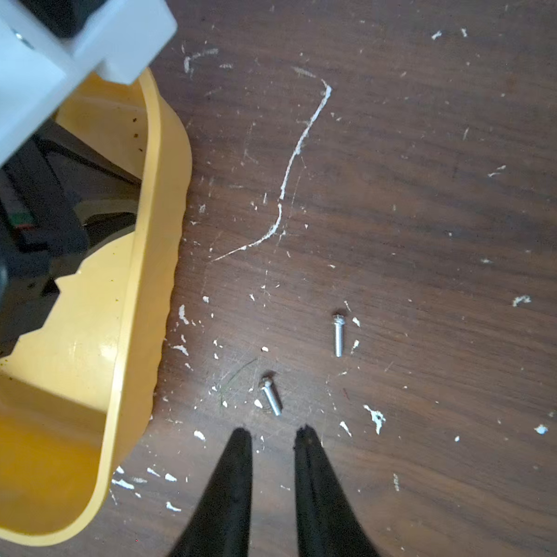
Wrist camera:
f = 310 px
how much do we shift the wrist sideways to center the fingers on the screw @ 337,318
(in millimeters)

42 mm right

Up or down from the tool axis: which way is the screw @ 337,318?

down

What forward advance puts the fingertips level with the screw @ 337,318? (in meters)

about 0.098 m

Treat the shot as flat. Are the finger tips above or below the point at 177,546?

above

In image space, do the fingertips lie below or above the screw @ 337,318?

below

